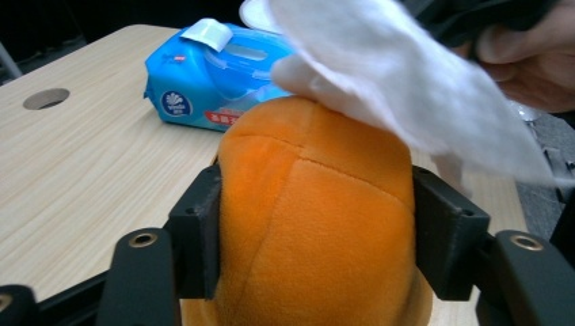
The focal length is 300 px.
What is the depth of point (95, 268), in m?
0.203
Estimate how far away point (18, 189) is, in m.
0.255
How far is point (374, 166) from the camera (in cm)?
8.2
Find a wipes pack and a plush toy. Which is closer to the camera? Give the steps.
Wipes pack: at (208, 67), depth ≈ 27.7 cm
Plush toy: at (318, 223), depth ≈ 7.4 cm
Comparison: 7.4 < 27.7
Answer: plush toy
